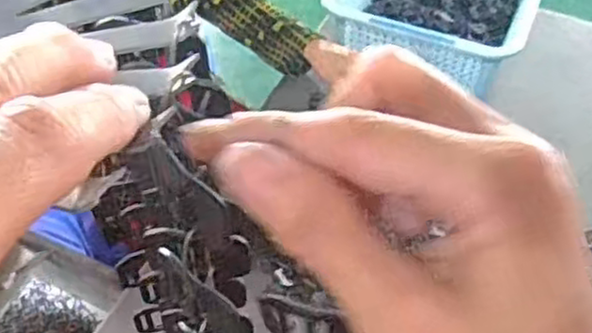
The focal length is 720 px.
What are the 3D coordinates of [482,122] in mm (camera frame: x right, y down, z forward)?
(45, -10, 178)

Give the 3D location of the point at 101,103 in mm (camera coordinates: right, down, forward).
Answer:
(-37, -12, 135)

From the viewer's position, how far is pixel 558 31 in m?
1.203

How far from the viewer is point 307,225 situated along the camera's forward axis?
0.539ft

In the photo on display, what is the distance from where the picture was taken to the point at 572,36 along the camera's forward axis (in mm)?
1211

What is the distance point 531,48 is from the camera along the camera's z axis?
118.7 cm

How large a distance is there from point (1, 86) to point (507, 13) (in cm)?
122.8

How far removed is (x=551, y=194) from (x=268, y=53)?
1032 millimetres

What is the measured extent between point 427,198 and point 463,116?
2.9 centimetres

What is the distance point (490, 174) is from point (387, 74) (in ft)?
0.132

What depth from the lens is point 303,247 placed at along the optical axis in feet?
0.543

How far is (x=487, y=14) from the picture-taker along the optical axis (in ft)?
4.141

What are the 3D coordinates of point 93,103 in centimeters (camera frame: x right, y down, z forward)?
(-3.8, -1.2, 13.3)

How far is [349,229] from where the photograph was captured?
162 millimetres

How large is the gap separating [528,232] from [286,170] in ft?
0.177

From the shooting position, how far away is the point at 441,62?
1.063 meters

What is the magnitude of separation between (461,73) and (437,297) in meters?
0.960

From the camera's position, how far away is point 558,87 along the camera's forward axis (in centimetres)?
115.1
